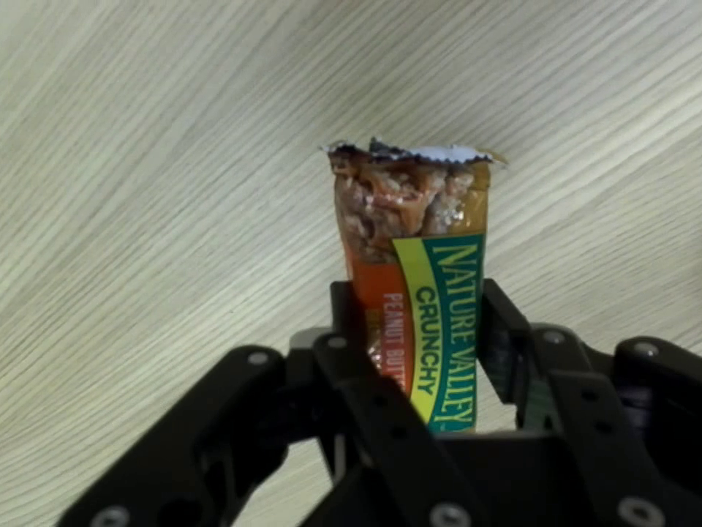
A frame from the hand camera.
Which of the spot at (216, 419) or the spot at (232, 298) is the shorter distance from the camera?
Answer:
spot at (216, 419)
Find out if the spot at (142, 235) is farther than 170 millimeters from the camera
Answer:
Yes.
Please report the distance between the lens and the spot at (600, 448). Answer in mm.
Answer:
88
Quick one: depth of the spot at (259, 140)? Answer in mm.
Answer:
229
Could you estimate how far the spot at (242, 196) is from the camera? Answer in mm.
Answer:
239
